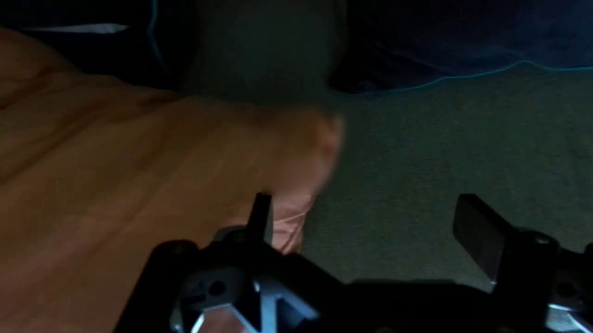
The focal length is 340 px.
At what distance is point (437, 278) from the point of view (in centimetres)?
32.1

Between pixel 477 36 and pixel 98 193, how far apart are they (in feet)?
1.019

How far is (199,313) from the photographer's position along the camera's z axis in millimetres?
111

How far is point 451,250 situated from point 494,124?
0.137 m

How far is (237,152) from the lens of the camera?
0.234 meters

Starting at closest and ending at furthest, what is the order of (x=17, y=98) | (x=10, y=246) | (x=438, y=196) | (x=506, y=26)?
1. (x=10, y=246)
2. (x=17, y=98)
3. (x=506, y=26)
4. (x=438, y=196)

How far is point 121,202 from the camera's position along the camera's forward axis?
21.5 cm

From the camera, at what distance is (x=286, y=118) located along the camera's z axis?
0.252 m

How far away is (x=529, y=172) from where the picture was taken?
13.18 inches

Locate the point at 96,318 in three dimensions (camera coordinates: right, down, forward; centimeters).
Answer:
(-12.3, 9.2, 20.6)

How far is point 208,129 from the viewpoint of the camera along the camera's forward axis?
0.234 metres

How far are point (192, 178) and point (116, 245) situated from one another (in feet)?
0.204

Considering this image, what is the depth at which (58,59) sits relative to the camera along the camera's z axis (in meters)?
0.300

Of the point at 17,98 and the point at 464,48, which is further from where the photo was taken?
the point at 464,48

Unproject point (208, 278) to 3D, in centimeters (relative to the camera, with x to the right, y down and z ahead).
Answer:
(-3.0, 3.6, 11.1)

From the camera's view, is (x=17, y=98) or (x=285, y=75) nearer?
(x=17, y=98)

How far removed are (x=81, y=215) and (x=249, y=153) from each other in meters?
0.111

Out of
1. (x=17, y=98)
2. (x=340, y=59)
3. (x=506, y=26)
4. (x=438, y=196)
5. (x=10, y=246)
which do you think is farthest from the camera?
(x=340, y=59)

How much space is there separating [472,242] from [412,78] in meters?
0.235

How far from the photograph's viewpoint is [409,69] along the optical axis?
0.332m

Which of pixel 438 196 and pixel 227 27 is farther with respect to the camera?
pixel 227 27

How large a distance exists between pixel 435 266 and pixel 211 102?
9.93 inches

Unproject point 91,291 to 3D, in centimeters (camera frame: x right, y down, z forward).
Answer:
(-12.8, 7.6, 20.9)
